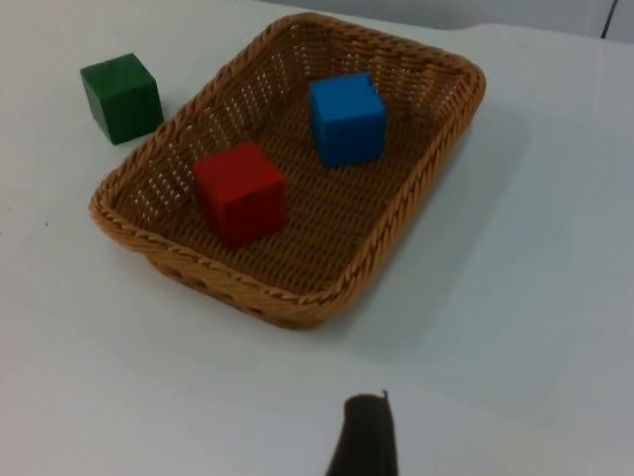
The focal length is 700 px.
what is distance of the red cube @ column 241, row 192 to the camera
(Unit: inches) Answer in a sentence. Seen from the camera, the red cube @ column 241, row 192 lies at a depth of 18.7 inches.
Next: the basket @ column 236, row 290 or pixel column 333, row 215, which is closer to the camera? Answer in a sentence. Between the basket @ column 236, row 290 and pixel column 333, row 215, the lens is nearest to the basket @ column 236, row 290.
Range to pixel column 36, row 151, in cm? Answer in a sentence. The estimated depth of pixel column 36, row 151 from the camera is 59.6 centimetres.
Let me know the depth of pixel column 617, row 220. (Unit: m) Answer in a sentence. From the viewpoint of this photo, pixel column 617, row 220 is 0.546 metres away.
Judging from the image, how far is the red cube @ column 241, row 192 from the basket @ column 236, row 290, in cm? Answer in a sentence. In the real scene, the red cube @ column 241, row 192 and the basket @ column 236, row 290 are separated by 8.2 centimetres, point to point.
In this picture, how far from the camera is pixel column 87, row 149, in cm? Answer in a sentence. In camera coordinates, pixel column 87, row 149 has a depth of 59.8 centimetres.
